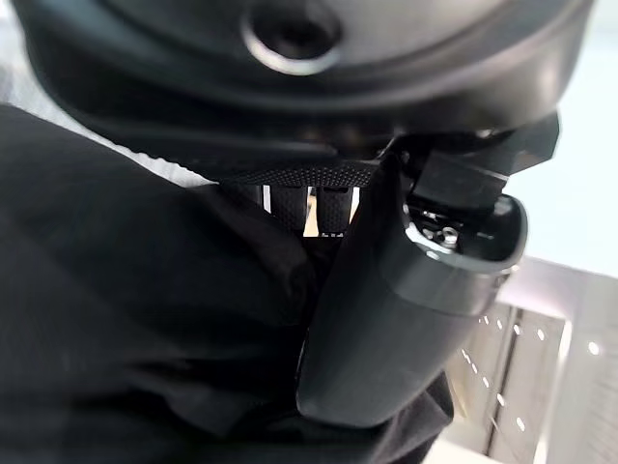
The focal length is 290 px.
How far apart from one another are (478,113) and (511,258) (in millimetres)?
33

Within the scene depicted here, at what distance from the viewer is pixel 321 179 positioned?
9.2 cm

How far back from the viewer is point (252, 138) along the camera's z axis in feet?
0.20

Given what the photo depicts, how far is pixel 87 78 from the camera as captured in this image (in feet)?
0.18

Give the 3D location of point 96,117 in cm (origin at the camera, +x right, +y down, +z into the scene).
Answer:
(-4.7, -2.6, 6.0)

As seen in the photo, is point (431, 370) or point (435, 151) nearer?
point (435, 151)

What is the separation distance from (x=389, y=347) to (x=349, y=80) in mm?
64

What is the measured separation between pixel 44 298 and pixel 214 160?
0.07 metres

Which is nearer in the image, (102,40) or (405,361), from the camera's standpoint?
(102,40)

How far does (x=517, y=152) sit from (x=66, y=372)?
12.9cm

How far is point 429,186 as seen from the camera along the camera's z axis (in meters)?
0.07

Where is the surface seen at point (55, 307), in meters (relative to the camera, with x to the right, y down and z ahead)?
(-0.082, 0.020, 0.089)

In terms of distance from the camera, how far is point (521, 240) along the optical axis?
2.65 inches

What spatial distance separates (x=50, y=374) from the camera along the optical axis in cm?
8.3

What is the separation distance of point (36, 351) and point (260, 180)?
0.08 metres

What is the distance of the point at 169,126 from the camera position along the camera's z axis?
60mm

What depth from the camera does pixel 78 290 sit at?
0.305 ft

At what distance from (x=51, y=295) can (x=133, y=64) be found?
80 mm

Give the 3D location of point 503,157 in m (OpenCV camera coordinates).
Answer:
(0.037, -0.018, 0.061)

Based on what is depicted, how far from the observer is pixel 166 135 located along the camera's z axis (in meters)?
0.06

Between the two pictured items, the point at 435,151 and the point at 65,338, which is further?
the point at 65,338
